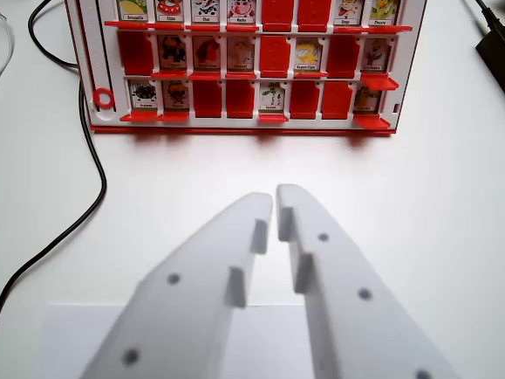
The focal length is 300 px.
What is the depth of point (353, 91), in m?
0.293
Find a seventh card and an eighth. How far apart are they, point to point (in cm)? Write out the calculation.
Seventh card: at (349, 6), depth ≈ 26.3 cm
Eighth: at (385, 6), depth ≈ 26.4 cm
Gap across the image ≈ 3.1 cm
Depth gap = 26.4 - 26.3 = 0.1 cm
Distance = √(gap across the image² + depth gap²) = √(3.1² + 0.1²) = 3.1 cm
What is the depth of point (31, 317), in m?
0.232
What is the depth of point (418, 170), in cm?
29.8
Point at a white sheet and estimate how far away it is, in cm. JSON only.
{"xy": [66, 340], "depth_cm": 22.5}
